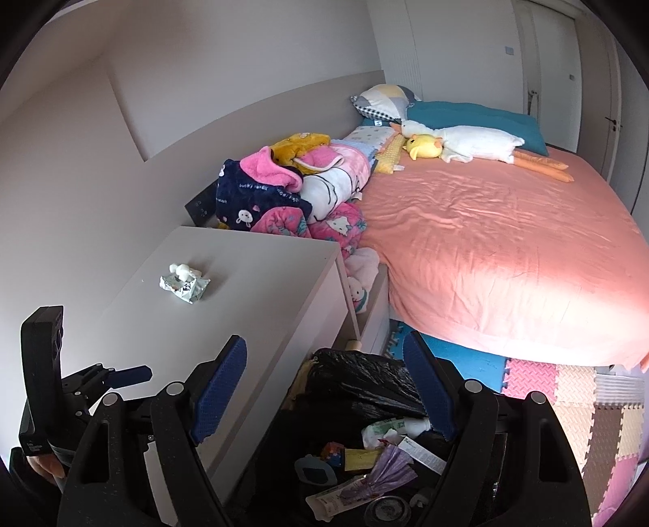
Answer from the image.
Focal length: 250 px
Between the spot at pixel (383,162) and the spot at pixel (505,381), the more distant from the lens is the spot at pixel (383,162).
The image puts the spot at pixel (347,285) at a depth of 476 mm.
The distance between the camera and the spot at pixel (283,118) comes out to 904 mm.
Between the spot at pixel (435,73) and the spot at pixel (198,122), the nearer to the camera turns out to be the spot at pixel (198,122).
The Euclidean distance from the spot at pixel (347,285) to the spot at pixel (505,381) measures 863 mm.
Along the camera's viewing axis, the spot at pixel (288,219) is 571 mm out.
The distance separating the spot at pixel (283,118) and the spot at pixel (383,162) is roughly 535 mm.
